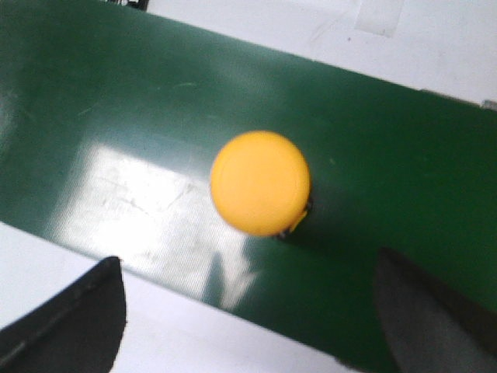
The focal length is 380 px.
From the image, the width of the yellow button is estimated at 3.4 cm.
